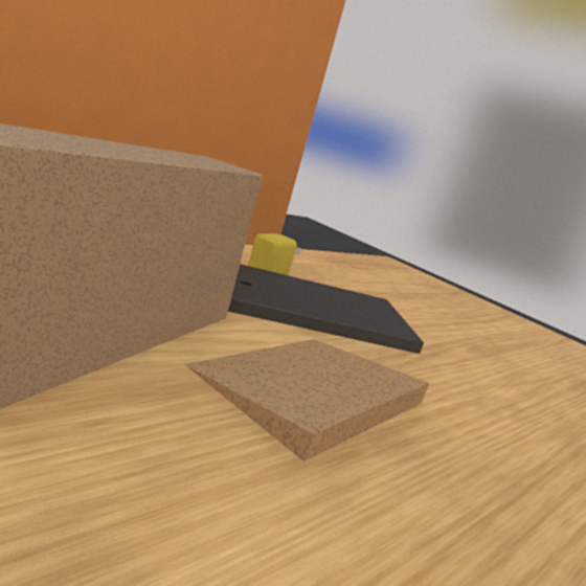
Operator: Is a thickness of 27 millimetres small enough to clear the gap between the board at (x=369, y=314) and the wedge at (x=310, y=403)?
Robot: no
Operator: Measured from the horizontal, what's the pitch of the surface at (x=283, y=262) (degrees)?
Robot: 90°
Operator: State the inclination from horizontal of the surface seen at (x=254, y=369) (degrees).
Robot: 9°
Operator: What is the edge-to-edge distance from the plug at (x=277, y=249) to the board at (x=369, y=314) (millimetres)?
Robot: 8 millimetres
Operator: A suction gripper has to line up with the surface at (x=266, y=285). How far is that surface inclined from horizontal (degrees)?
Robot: 0°
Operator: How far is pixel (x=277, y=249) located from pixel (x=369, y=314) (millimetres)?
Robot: 101 millimetres
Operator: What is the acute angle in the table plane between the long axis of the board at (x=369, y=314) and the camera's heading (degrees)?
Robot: 79°
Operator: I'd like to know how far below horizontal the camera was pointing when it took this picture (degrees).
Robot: 17°
